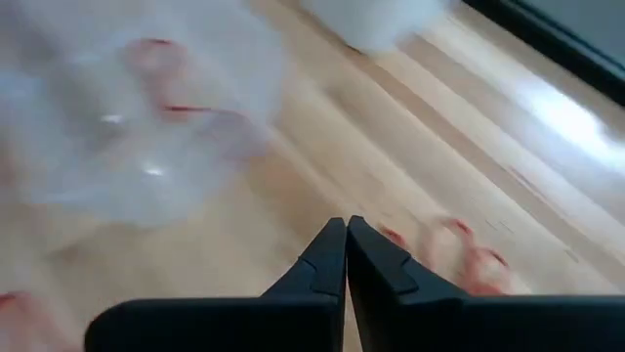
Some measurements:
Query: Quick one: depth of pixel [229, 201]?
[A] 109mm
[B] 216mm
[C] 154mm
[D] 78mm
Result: [B] 216mm
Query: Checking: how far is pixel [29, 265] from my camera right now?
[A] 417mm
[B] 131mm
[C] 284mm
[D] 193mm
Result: [D] 193mm
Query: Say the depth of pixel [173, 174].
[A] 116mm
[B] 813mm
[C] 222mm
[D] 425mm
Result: [C] 222mm
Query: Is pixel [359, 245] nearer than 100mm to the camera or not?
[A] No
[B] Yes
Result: [B] Yes
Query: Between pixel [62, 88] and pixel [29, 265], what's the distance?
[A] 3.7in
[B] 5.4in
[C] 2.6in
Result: [B] 5.4in
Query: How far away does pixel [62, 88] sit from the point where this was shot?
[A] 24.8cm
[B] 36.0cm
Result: [A] 24.8cm
